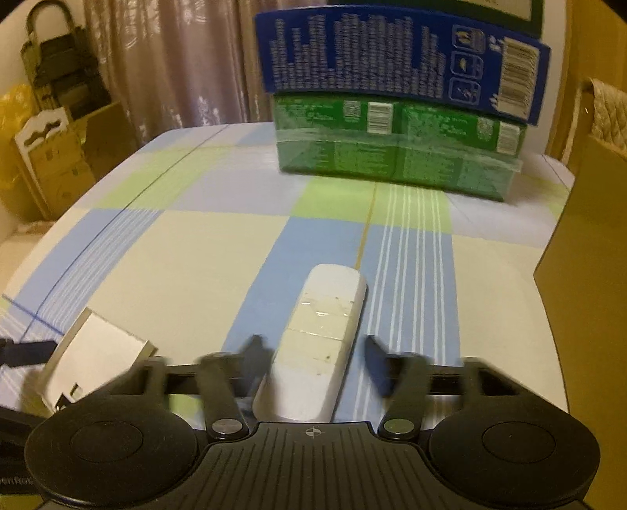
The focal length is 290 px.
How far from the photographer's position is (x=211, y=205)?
28.7cm

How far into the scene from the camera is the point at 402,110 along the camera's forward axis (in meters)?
0.237

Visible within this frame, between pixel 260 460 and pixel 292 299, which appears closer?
pixel 260 460

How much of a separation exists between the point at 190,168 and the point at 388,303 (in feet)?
1.041

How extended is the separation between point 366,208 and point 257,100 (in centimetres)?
111.8

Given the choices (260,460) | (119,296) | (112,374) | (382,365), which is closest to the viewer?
(260,460)

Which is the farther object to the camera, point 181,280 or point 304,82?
point 304,82

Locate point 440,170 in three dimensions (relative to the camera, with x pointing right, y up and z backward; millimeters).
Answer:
(129, 102, -267)

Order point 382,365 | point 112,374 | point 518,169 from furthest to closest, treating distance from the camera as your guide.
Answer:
point 518,169 → point 112,374 → point 382,365

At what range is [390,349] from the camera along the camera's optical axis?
166 mm

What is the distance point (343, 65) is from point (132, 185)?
0.316 m

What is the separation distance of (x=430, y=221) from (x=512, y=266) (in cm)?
8.5

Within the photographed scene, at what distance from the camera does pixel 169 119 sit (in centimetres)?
127.3

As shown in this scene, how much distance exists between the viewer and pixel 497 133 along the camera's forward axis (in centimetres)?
22.0

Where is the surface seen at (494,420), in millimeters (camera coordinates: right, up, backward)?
(42, -35, -53)

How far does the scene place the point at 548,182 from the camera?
310 millimetres

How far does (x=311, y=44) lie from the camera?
20.9 centimetres

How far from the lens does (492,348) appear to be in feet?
0.519

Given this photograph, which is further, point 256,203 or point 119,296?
point 256,203

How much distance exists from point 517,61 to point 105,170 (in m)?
1.131

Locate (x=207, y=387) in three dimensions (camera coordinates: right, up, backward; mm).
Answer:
(-30, -33, -74)

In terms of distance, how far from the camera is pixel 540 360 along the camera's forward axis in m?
0.146

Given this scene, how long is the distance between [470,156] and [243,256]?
234 mm
